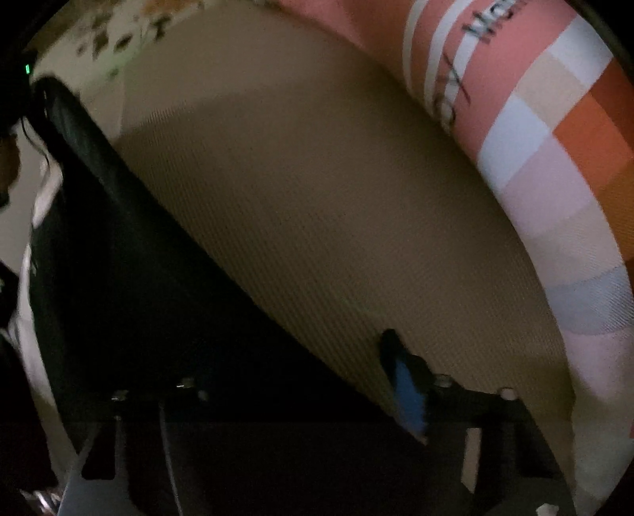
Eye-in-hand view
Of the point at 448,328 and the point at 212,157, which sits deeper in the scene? the point at 212,157
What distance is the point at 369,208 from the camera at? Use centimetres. roughly 13.7 cm
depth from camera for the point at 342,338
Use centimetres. roughly 12.8 cm
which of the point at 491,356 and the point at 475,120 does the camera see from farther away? the point at 491,356
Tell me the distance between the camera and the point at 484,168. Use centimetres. roughly 10.7 cm
